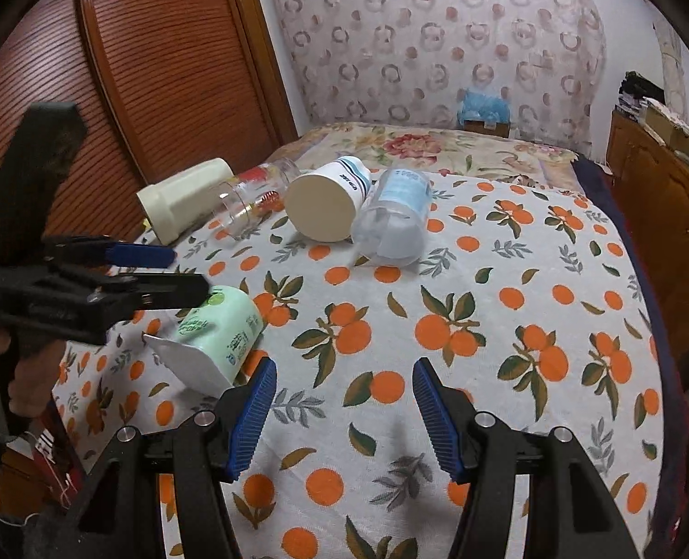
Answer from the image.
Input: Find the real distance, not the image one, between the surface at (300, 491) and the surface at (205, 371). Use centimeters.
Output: Roughly 9.1 centimeters in a straight line.
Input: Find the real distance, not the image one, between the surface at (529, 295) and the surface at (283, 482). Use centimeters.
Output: Roughly 21.4 centimeters in a straight line.
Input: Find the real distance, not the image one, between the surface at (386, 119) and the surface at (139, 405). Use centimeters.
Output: Roughly 226.1 centimeters in a straight line.
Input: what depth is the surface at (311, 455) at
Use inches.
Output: The depth is 5.5 inches.
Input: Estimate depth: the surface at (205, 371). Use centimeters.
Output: Estimated at 15.1 centimeters.
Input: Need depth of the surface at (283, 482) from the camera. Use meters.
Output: It's roughly 0.128 meters from the lens.
